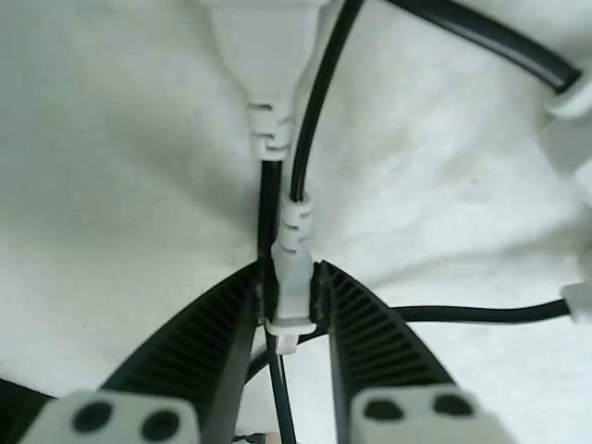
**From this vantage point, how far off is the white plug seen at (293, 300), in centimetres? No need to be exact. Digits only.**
12

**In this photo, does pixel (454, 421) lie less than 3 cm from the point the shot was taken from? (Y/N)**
N

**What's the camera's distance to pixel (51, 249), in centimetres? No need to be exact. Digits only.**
14

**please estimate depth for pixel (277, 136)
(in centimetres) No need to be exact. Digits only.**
10

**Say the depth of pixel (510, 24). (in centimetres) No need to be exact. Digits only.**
8

